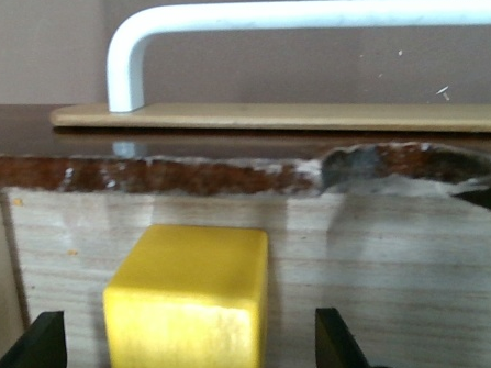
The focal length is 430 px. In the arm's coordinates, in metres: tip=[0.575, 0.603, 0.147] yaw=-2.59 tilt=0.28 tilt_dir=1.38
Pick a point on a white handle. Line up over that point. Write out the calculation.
White handle: at (304, 19)
Going straight down, the gripper lands at: (191, 316)
Gap right in the picture ≈ 0.037 m
Gap up in the picture ≈ 0.108 m
Picture right, in the arm's axes = (cos(yaw), sin(yaw)) = (cos(-2.59), sin(-2.59)) = (-0.852, -0.524)
Picture up, in the arm's axes = (-sin(yaw), cos(yaw)) = (0.524, -0.852)
Move = gap right × picture right + gap up × picture up = 0.037 × (-0.852, -0.524) + 0.108 × (0.524, -0.852) = (0.025, -0.111) m
Goal = tip + move = (0.575, 0.603) + (0.025, -0.111) = (0.600, 0.492) m
Distance to move = √(0.025² + (-0.111)²) = 0.114 m
Already lined up (within 0.02 m)? 0.114 ≥ 0.02, so no
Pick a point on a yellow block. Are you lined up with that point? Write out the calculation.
Yellow block: at (186, 337)
Going straight down, the gripper lands at: (191, 316)
Gap right in the picture ≈ 0.006 m
Gap up in the picture ≈ 0.016 m, ignoring height (the point only appears below the landing spot because of the viewpoint)
Picture right, in the arm's axes = (cos(yaw), sin(yaw)) = (cos(-2.59), sin(-2.59)) = (-0.852, -0.524)
Picture up, in the arm's axes = (-sin(yaw), cos(yaw)) = (0.524, -0.852)
Move = gap right × picture right + gap up × picture up = 0.006 × (-0.852, -0.524) + 0.016 × (0.524, -0.852) = (0.003, -0.017) m
Goal = tip + move = (0.575, 0.603) + (0.003, -0.017) = (0.578, 0.586) m
Distance to move = √(0.003² + (-0.017)²) = 0.017 m
Lined up (within 0.02 m)? 0.017 < 0.02, so yes
